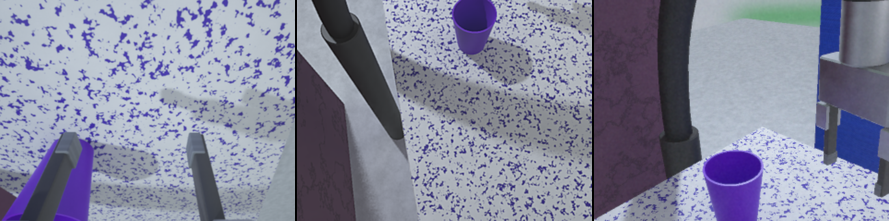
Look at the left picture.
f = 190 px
Question: the point at (76, 71) further than 100mm from cam
Answer: yes

Question: the cup seen at (70, 198) further than 100mm from cam
Answer: yes

Question: the point at (16, 171) further than 200mm from cam
Answer: yes

